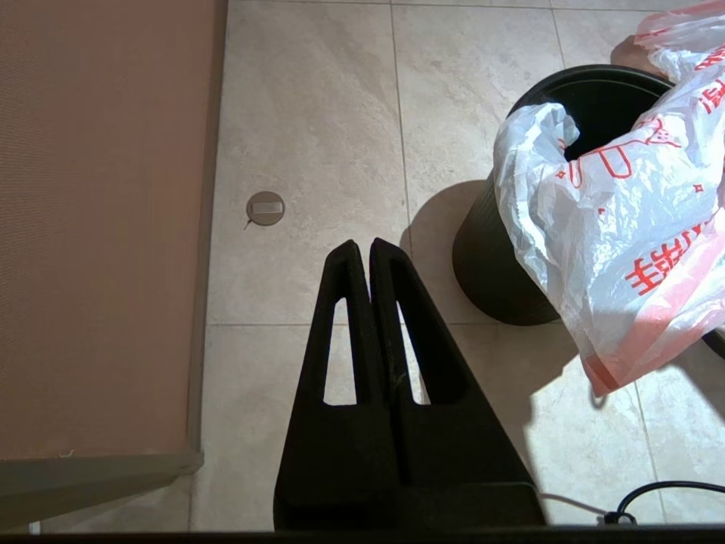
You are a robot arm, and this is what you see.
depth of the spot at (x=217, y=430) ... 0.617 m
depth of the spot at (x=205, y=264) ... 0.677 m
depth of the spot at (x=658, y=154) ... 0.407 m
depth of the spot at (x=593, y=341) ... 0.372 m
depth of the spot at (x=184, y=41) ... 0.603 m
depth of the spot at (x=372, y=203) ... 0.789 m
